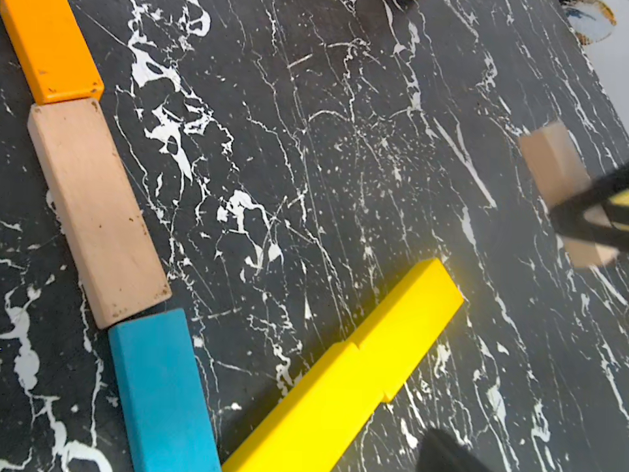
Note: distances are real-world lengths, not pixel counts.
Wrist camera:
Query: Checking: how far is the point at (489,341) from the point at (337,288)?
Result: Approximately 0.13 m.
Query: closest to cam between the point at (586,132) and the point at (388,230)?
Result: The point at (388,230).
Query: The point at (337,288) is how far from the camera?
Result: Approximately 0.25 m.
